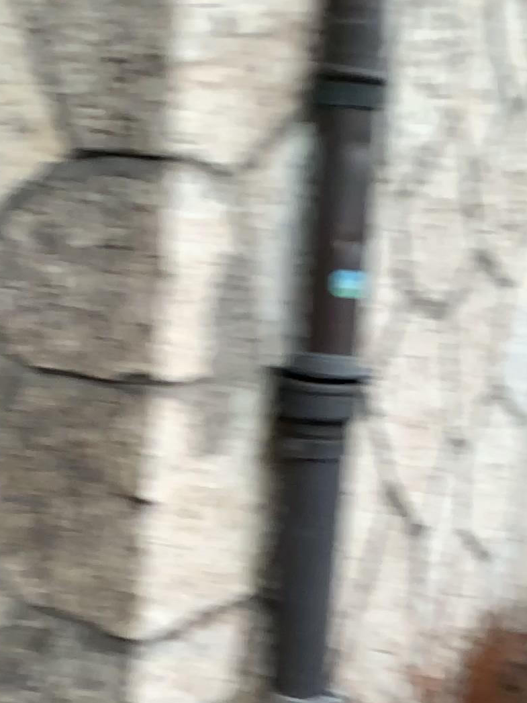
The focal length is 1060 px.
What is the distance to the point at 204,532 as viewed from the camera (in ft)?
5.13

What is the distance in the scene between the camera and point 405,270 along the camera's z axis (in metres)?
1.98

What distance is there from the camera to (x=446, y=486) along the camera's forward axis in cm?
238

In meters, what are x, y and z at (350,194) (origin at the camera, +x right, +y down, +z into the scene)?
(0.13, -0.24, 1.65)

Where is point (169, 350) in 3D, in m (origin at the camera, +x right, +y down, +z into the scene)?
(-0.13, 0.00, 1.49)

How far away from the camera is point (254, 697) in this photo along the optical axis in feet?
5.85

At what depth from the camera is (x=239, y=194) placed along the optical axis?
1490mm

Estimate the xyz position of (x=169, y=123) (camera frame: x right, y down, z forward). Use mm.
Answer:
(-129, -309, 1450)

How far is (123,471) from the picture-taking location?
154cm

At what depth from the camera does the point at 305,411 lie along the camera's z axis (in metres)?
1.75

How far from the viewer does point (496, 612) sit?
2812 millimetres

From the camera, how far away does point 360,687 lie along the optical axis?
184cm
